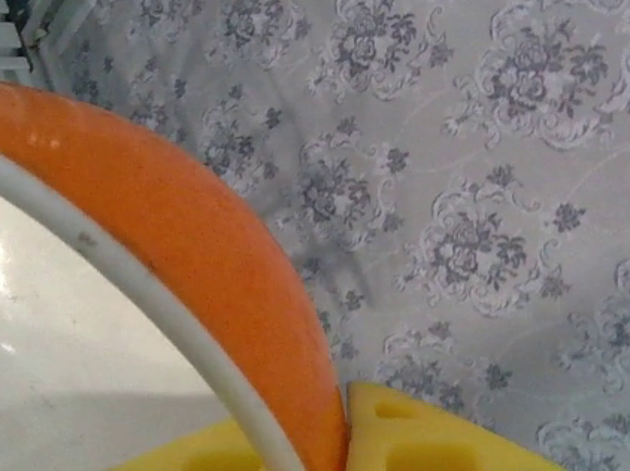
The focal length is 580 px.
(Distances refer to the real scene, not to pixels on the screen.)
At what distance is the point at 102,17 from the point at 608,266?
38.0cm

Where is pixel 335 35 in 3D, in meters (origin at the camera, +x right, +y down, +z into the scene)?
(0.011, -0.105, 0.298)

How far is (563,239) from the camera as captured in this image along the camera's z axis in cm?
24.7

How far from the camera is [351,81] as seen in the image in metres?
0.298

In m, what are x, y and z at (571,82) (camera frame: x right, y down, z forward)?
(0.103, -0.062, 0.230)

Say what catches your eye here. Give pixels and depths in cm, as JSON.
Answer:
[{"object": "patterned wall", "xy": [556, 137], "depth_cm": 23.9}, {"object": "orange bowl", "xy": [184, 212], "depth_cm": 6.9}]

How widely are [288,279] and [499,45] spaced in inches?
8.00

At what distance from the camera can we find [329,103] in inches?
12.22

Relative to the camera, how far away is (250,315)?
6.6 centimetres

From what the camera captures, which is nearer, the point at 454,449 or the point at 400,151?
the point at 454,449

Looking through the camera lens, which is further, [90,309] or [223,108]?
[223,108]

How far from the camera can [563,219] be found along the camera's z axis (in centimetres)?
24.5

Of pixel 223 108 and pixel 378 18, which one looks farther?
pixel 223 108

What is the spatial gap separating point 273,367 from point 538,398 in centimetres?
24.0

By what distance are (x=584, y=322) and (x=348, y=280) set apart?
0.126m

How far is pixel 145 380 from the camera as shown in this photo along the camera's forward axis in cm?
12.8

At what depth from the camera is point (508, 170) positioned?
256 mm

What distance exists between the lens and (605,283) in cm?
24.0
